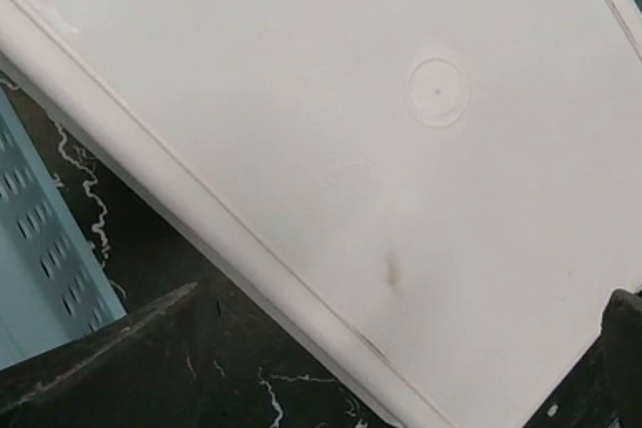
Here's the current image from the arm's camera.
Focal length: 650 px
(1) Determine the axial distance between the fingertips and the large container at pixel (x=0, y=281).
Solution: Approximately 0.025 metres.
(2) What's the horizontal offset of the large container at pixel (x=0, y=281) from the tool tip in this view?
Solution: 0.120 metres to the left.
